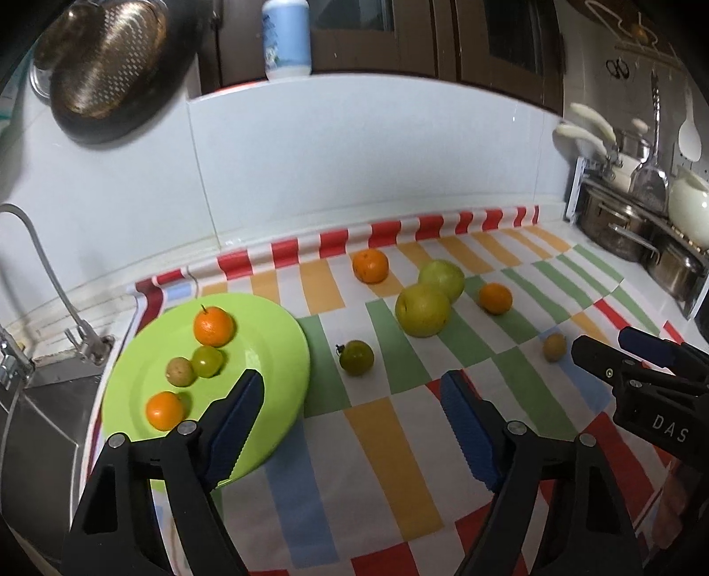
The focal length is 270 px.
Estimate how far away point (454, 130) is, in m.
0.33
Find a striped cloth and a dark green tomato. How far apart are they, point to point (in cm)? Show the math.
Striped cloth: at (386, 443), depth ~ 17.2 cm
Dark green tomato: at (356, 357), depth ~ 21.2 cm
Offset in the image plane ~ 6.0 cm
Depth offset = 21.2 - 17.2 = 4.0 cm
Straight-line distance = sqrt(offset in the image plane**2 + depth offset**2) = sqrt(6.0**2 + 4.0**2) = 7.2 cm
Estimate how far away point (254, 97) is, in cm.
23.7
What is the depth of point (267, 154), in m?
0.29
